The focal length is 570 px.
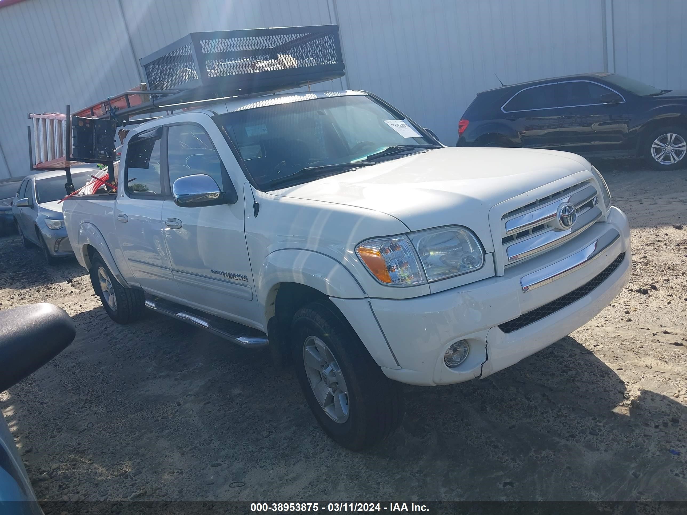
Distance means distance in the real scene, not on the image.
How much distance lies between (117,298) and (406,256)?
4.19 m

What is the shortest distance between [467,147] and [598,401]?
196cm

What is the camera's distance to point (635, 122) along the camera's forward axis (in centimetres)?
939

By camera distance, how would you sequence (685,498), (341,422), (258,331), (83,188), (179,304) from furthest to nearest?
(83,188) > (179,304) > (258,331) > (341,422) > (685,498)

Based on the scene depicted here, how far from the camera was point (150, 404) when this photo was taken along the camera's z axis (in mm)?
4145

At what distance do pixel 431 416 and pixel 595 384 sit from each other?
40.0 inches

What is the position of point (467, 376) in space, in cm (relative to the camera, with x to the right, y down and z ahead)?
(57, 55, 265)

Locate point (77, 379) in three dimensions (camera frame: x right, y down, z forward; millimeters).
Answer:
(-2250, 1038, 4859)

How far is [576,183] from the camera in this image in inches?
123

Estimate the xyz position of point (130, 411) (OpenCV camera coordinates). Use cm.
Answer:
(-152, 110, 410)

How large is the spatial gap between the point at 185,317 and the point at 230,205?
125 cm

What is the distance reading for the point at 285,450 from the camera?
329cm

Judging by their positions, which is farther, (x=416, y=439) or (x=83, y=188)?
(x=83, y=188)

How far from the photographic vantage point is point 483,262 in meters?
2.66

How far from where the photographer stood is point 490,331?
2605 mm

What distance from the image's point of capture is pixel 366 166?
364 centimetres

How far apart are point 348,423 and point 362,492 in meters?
0.35

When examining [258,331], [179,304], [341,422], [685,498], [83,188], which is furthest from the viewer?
[83,188]

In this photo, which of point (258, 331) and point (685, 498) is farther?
point (258, 331)

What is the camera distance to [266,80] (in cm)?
448

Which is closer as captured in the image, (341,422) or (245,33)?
(341,422)

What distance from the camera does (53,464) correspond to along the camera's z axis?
3.57 meters

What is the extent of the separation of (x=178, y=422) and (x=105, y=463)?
1.68ft
